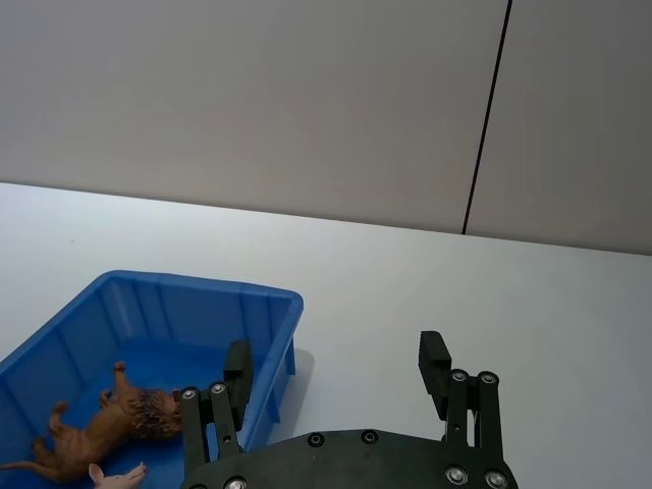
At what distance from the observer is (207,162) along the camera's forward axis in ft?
1.89

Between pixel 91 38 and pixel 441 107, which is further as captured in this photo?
pixel 91 38

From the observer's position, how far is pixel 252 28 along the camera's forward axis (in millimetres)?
470

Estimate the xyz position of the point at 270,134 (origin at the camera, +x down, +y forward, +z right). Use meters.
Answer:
(-0.146, 0.533, -0.072)

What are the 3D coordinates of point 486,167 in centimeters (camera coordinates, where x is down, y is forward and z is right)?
(-9.5, 49.0, 19.8)

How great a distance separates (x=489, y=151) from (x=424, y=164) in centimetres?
7.8

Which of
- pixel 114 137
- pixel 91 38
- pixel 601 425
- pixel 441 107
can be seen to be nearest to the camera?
pixel 601 425

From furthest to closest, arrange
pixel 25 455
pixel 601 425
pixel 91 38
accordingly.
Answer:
1. pixel 91 38
2. pixel 601 425
3. pixel 25 455

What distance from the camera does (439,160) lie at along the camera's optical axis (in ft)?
1.64

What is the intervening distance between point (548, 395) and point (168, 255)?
42.6 centimetres

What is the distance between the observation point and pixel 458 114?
467 millimetres

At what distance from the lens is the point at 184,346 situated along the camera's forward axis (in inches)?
14.22

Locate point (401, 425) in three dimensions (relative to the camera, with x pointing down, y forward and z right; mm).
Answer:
(137, 303, 58)

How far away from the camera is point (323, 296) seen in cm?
43.0

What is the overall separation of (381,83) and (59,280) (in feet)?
1.42

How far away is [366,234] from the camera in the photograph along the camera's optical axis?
21.04 inches

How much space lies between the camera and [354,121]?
500 mm

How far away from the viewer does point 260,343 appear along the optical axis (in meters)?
0.34

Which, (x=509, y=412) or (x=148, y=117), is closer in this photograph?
(x=509, y=412)

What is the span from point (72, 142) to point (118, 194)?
9.9 centimetres

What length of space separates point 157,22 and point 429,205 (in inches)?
16.22

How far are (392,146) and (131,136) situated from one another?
0.38 meters
